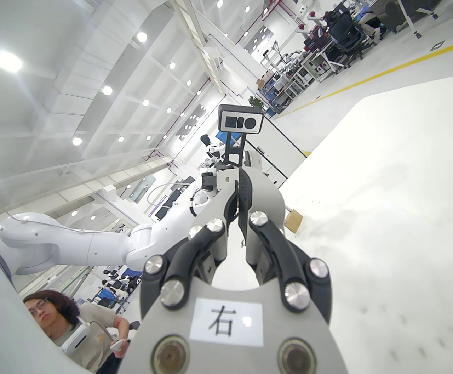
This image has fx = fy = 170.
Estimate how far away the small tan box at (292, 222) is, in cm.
41.2
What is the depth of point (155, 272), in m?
0.07
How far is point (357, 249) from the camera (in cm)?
23.5
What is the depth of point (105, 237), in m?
0.45
